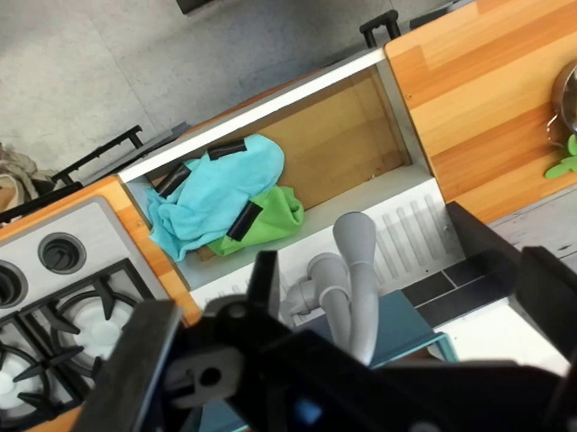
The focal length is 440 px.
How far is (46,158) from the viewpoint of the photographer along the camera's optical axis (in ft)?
3.54

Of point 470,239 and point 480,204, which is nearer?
point 470,239

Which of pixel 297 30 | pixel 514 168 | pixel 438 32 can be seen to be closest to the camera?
pixel 438 32

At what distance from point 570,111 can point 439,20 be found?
6.79 inches

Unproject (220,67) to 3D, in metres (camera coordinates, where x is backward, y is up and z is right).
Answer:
(-1.018, 0.338, -0.151)

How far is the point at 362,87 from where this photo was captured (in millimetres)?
550

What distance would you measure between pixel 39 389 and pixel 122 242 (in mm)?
212

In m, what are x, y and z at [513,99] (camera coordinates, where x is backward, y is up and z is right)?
(-0.475, 0.131, 0.252)

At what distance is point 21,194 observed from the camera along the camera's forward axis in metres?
1.01

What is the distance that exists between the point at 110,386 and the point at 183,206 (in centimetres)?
49.1

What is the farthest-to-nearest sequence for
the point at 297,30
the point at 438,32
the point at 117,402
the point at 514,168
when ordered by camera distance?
the point at 297,30
the point at 514,168
the point at 438,32
the point at 117,402

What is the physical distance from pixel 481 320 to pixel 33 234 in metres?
0.49

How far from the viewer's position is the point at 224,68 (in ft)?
3.34

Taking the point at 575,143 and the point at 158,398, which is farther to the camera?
the point at 575,143

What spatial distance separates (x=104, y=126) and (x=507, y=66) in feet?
2.92

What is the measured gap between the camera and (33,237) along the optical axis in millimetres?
508

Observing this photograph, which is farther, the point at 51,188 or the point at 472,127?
the point at 51,188

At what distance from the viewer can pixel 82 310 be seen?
528mm

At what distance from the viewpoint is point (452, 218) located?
1.653 feet

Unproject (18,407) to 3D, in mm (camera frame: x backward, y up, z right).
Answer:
(-563, -233, -324)

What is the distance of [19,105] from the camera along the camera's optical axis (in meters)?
1.04

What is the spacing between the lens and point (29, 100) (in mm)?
1042

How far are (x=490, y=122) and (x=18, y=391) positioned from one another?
2.088ft
